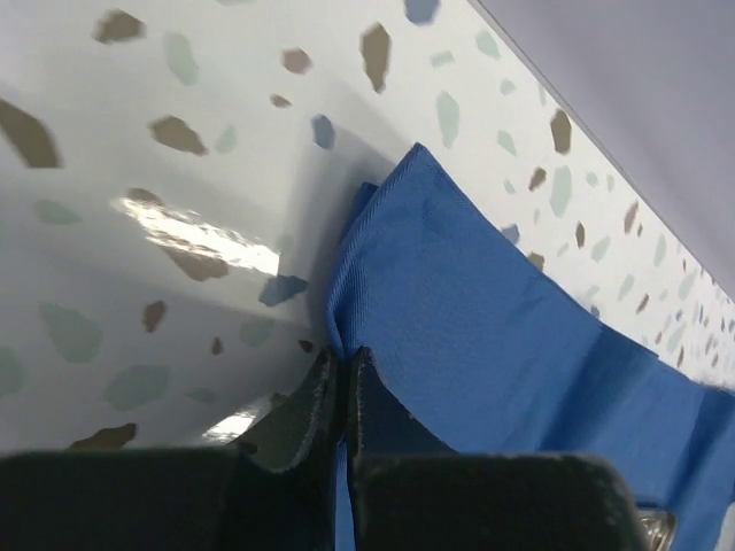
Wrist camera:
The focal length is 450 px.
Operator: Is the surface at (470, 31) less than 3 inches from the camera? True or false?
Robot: False.
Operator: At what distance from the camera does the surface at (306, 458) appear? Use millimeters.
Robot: Roughly 64 millimeters from the viewpoint.
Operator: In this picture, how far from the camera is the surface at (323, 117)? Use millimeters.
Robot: That's 132 millimeters.
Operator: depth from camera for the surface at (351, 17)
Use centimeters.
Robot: Roughly 13.1 centimeters from the viewpoint.
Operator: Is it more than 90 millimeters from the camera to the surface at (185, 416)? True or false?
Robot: True.
